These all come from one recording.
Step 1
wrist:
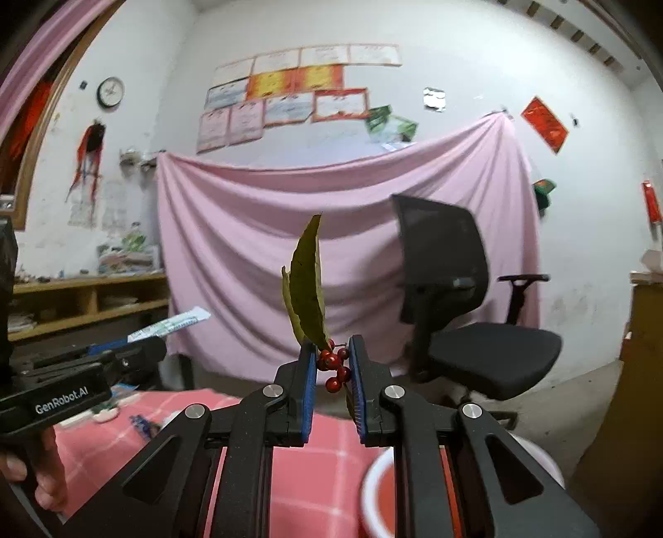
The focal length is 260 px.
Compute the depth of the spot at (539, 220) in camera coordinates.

932 millimeters.

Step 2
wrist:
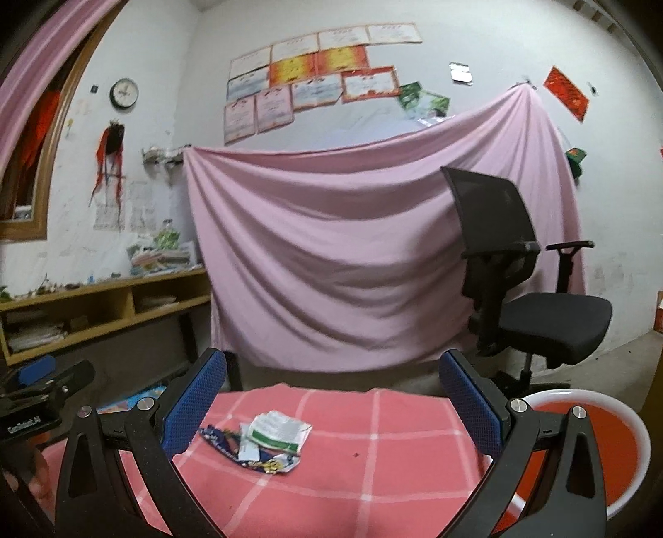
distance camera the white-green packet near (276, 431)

265 millimeters.

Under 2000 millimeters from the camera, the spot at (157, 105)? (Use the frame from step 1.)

Yes.

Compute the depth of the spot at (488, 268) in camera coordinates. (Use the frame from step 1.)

886 millimeters.

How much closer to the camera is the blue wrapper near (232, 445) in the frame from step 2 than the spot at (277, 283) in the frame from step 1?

783 millimeters.

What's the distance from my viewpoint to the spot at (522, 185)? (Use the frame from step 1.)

892 millimeters.

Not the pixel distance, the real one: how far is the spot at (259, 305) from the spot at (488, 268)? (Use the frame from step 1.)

964 millimeters.

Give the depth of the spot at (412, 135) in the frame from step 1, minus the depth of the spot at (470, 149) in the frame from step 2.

151 millimeters.

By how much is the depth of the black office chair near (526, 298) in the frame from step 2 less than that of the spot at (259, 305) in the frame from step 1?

344 millimeters.

